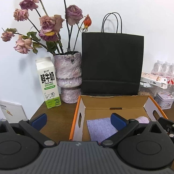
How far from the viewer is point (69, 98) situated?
478mm

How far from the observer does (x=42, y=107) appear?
459 mm

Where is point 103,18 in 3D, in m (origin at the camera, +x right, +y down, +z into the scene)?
(0.087, -0.332, 0.397)

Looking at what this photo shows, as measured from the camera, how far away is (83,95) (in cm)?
45.7

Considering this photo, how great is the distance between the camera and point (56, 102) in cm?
46.0

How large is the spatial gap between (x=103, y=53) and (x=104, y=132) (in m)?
0.295

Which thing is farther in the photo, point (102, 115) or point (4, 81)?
point (4, 81)

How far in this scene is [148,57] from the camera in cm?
44.8

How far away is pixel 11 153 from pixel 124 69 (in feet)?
1.362

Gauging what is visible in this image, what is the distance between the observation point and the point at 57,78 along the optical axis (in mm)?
430

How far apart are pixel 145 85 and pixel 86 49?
30.4 centimetres

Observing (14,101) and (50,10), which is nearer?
(50,10)

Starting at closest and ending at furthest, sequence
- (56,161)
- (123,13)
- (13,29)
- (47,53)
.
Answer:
(56,161) → (13,29) → (123,13) → (47,53)

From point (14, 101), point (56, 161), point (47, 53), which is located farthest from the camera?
point (14, 101)

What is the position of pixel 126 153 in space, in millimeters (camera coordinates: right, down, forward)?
(25, 39, 47)

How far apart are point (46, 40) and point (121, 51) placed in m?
0.280

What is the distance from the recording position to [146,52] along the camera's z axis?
1.437 feet

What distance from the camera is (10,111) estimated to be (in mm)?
783

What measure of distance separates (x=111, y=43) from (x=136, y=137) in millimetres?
363

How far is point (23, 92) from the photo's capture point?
2.168 ft

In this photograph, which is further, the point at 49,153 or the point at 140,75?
the point at 140,75

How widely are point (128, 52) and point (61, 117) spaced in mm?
383

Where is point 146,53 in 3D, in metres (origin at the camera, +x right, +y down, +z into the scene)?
(0.318, -0.180, 0.439)
